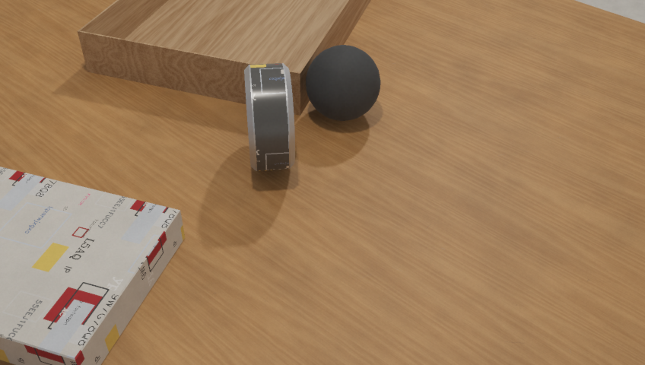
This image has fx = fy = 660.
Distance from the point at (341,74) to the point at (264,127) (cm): 10.0
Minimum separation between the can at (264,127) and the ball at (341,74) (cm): 2.2
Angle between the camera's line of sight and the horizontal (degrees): 41
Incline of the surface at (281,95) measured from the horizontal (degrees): 33
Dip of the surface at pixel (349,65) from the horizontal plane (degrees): 32
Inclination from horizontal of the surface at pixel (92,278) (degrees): 0
